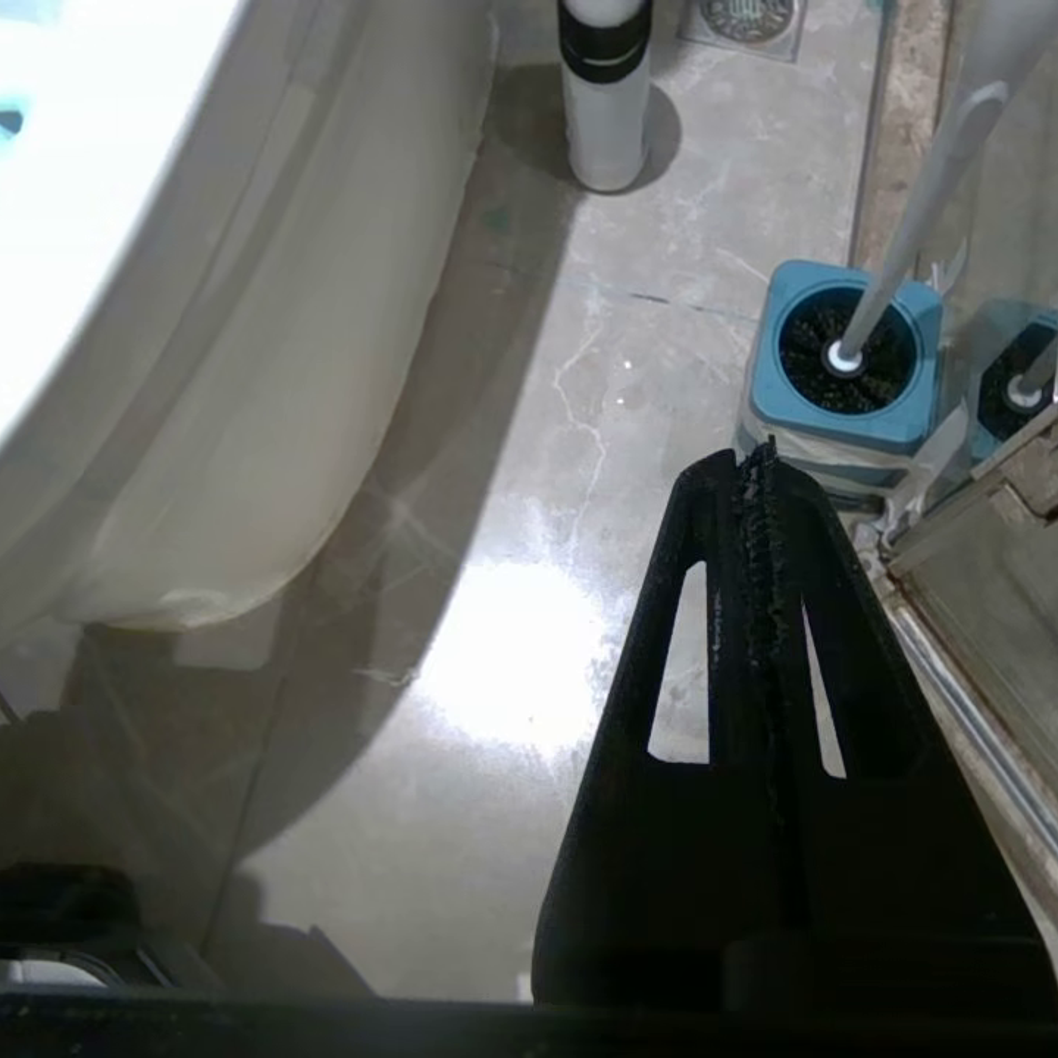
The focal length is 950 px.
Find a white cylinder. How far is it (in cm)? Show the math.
Position in the image: (592, 56)
Opposite edges: (565, 96), (648, 96)
Size in pixels = 648 − 565 = 83 px
Physical size ≈ 5.7 cm
Distance = focal length × physical size / size in pixels = 950 × 5.7 / 83 = 65.2 cm
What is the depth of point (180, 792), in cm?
62.7
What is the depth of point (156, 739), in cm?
63.5
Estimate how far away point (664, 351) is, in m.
0.720
